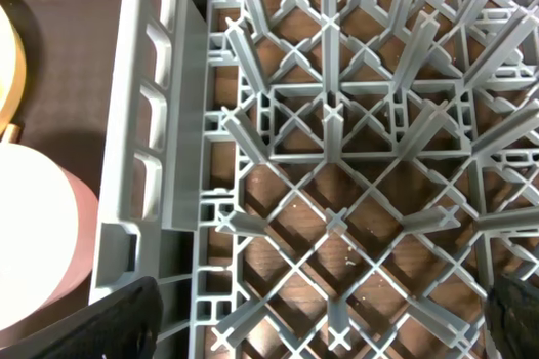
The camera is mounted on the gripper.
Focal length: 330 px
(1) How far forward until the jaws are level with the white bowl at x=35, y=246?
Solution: Approx. 9.5 cm.
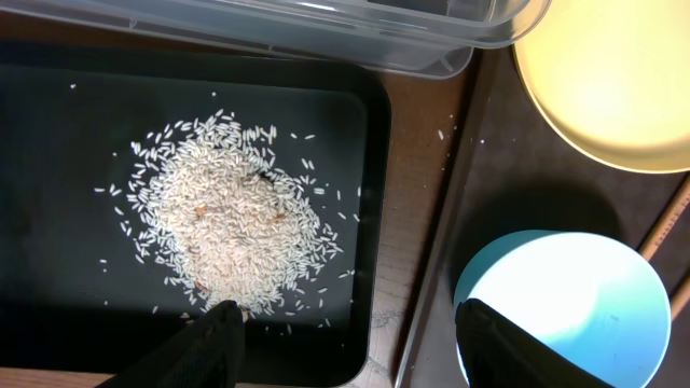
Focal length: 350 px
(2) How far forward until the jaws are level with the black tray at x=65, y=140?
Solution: Approx. 14.3 cm.
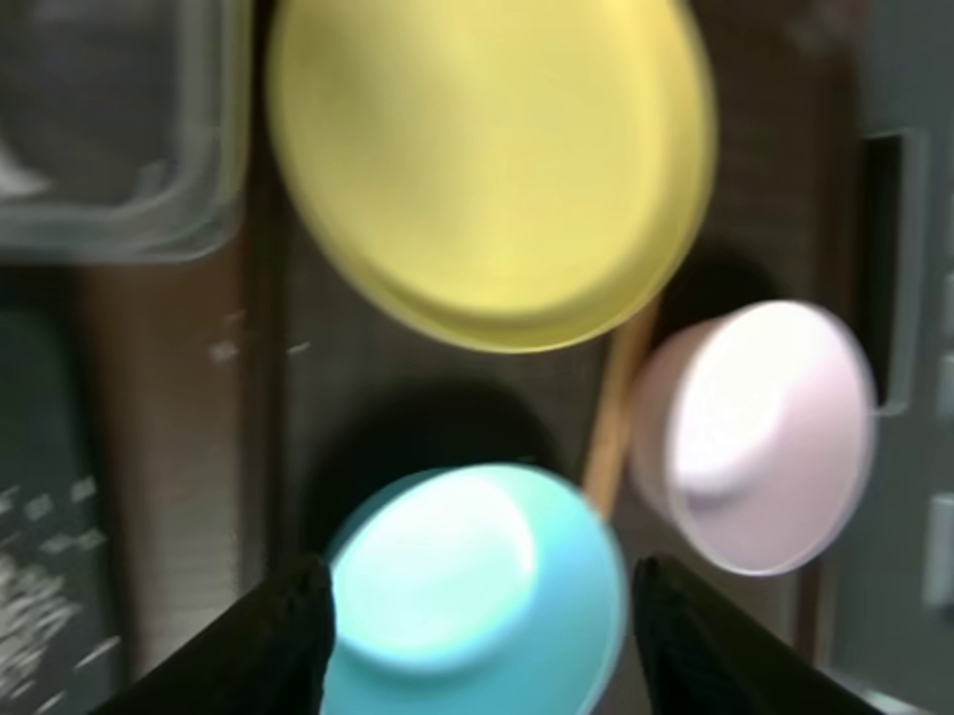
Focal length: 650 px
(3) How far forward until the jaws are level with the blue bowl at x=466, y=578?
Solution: Approx. 12.9 cm.
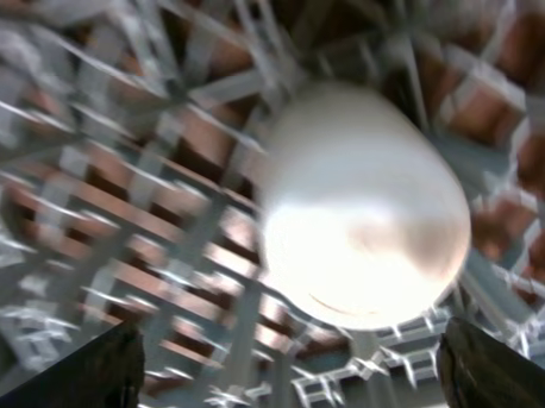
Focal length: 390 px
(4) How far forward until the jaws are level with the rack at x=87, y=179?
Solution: Approx. 12.8 cm.
